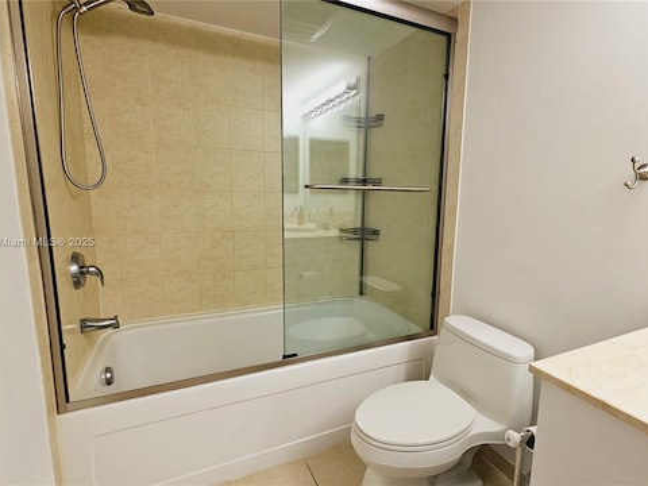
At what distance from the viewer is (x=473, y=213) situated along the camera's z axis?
170 centimetres

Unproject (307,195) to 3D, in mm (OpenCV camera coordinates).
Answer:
(-77, -242, 1809)

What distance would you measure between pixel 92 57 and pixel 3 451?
1.80m

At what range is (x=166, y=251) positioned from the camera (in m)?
2.21

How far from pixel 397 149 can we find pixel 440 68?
1.52 feet

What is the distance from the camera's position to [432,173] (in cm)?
192

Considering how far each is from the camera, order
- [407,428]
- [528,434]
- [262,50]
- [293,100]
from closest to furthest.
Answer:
[528,434] < [407,428] < [293,100] < [262,50]

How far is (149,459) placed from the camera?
1.47 meters

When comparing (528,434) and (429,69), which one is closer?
(528,434)

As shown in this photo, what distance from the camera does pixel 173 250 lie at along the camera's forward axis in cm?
222

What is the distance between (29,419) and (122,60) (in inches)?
67.7

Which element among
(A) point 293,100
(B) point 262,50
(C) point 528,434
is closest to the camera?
(C) point 528,434

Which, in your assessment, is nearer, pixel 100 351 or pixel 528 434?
pixel 528 434

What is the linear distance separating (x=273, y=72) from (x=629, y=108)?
1.89 meters

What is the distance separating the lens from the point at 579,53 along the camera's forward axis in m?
1.19

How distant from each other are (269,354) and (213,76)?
1.62 meters

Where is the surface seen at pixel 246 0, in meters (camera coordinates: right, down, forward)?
(-0.37, -1.20, 1.80)

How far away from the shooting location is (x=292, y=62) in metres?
1.64

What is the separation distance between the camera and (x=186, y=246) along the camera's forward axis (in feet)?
7.36

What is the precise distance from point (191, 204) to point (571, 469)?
2.12m

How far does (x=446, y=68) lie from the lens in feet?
5.93

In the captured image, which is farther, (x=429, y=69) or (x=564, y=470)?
(x=429, y=69)

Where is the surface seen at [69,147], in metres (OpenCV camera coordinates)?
(-1.13, -0.43, 1.70)
